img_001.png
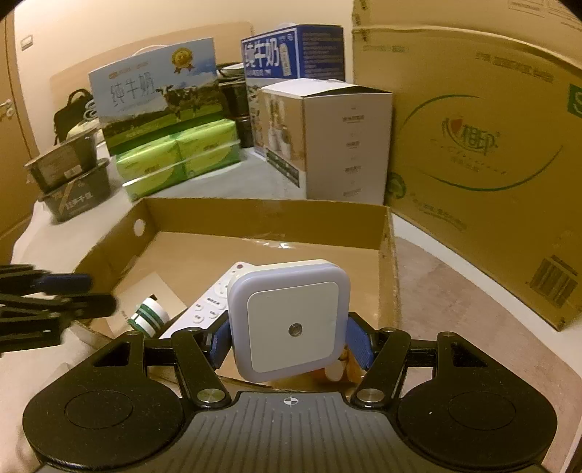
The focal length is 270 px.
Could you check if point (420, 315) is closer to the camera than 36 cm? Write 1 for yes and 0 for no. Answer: 1
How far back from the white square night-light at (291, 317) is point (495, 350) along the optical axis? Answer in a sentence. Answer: Depth-wise, point (495, 350) exceeds the white square night-light at (291, 317) by 8.9 cm.
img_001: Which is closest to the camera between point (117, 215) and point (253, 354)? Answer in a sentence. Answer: Comparing point (117, 215) with point (253, 354), the nearer to the camera is point (253, 354).
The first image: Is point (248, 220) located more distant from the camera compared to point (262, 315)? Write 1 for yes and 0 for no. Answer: 1
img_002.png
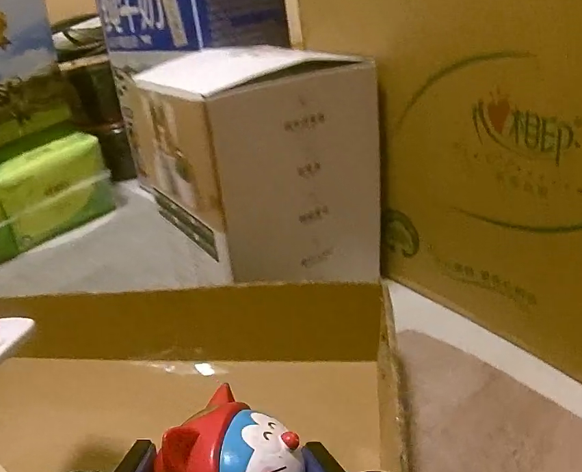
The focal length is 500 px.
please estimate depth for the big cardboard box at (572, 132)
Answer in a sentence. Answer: The big cardboard box at (572, 132) appears at a camera distance of 25.4 cm.
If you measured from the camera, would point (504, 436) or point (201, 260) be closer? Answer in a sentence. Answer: Comparing how far point (504, 436) and point (201, 260) are from the camera, the nearer is point (504, 436).
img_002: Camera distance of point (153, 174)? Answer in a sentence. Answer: The photo places point (153, 174) at a depth of 39.6 cm.
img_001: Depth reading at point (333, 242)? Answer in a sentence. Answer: The z-distance from the camera to point (333, 242) is 33.4 cm.
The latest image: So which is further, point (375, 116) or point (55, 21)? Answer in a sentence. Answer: Of point (375, 116) and point (55, 21), the more distant from the viewpoint is point (55, 21).
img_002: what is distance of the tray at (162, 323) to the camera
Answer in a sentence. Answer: The scene depth at the tray at (162, 323) is 33.1 cm.
